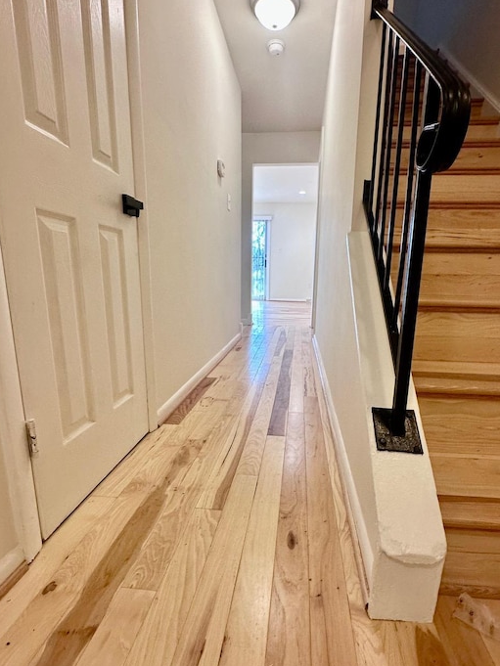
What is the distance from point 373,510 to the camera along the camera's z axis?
28.1 inches

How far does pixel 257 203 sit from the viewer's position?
8178 mm

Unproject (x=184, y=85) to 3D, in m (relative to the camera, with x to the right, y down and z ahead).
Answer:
(-0.35, -1.36, 1.88)

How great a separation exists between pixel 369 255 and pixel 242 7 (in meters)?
2.46

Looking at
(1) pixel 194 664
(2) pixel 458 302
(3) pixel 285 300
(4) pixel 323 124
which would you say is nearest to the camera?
(1) pixel 194 664

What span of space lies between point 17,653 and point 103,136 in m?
1.39

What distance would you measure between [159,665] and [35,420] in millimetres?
617

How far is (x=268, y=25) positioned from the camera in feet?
7.78

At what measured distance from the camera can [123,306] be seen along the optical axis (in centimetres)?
131

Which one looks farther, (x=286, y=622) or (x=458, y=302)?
(x=458, y=302)

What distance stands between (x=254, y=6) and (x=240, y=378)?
2.62m

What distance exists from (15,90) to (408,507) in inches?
51.4

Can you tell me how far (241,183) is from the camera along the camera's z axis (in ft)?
11.9

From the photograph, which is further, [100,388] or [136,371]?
[136,371]

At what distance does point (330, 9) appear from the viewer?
94.1 inches

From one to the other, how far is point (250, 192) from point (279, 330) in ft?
5.68

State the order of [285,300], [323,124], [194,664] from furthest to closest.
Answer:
[285,300] > [323,124] > [194,664]

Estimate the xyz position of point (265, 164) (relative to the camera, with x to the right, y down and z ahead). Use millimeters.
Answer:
(223, -2124, 4207)

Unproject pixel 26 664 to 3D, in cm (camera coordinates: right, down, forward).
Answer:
(-41, 62, 62)

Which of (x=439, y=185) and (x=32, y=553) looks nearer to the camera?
(x=32, y=553)

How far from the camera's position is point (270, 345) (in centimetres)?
341

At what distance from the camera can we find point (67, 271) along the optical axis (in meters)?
1.01

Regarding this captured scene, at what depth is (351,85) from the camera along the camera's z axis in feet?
4.94
